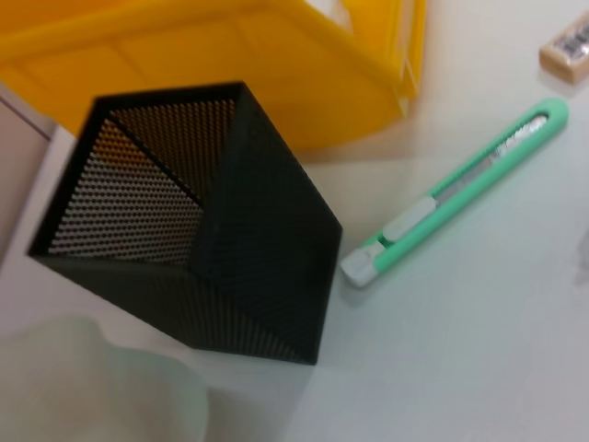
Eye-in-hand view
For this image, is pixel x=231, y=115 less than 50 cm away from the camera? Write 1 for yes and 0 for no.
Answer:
1
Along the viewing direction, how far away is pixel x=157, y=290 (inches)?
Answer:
Its depth is about 7.7 in.
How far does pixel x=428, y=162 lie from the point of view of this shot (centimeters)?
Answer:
28.0 cm from the camera.
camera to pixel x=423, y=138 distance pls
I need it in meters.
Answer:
Estimated at 0.287 m.
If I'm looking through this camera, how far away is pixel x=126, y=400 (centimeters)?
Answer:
Close to 24.1 cm.
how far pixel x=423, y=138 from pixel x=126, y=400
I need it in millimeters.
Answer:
Roughly 188 mm in a straight line.
